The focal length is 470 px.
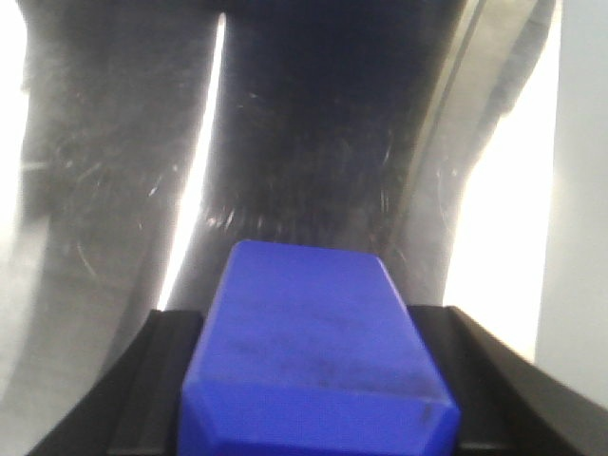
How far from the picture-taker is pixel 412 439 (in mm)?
66

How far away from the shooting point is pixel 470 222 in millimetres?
286

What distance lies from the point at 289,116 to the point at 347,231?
9.2 cm

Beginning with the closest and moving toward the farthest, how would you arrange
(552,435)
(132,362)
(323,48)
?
(552,435) < (132,362) < (323,48)

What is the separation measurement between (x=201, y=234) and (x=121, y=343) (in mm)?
72

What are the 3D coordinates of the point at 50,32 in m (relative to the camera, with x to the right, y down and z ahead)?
(-0.178, -0.125, 0.334)

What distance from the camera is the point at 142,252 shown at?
0.267 m

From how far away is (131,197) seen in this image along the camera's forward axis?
0.283 m

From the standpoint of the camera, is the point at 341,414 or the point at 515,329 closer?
the point at 341,414

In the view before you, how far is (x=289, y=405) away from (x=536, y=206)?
0.272 meters

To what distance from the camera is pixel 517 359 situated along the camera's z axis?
8.8cm

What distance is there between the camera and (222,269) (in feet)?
0.876

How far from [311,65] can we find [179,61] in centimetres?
9.3

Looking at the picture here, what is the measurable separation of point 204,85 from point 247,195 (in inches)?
3.61

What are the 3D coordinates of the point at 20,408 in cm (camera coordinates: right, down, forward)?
(-13.7, 9.6, 23.0)

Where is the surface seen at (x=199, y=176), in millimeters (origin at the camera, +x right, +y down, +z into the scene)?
(-65, -22, 293)

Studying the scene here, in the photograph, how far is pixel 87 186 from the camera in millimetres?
284

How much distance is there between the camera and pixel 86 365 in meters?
0.239

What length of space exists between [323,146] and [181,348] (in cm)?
23.2

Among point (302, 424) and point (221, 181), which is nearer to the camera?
point (302, 424)

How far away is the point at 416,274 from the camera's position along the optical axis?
0.270m

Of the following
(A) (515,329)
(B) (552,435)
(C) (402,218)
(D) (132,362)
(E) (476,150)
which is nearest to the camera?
(B) (552,435)

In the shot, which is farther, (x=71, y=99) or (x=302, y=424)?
(x=71, y=99)
